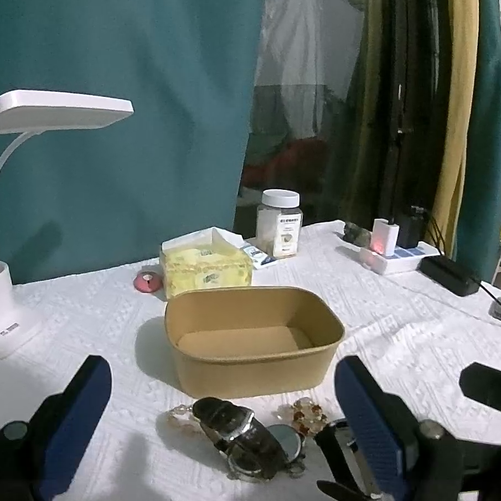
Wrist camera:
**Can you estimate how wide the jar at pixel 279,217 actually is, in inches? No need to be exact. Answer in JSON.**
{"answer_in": 3}

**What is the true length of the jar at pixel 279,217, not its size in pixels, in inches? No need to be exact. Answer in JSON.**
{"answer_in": 5}

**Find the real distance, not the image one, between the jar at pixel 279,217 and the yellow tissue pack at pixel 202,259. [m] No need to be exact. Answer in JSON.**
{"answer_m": 0.18}

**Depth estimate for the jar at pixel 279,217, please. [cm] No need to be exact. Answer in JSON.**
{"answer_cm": 56}

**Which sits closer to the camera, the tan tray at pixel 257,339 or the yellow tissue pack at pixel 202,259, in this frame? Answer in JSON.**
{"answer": "tan tray"}

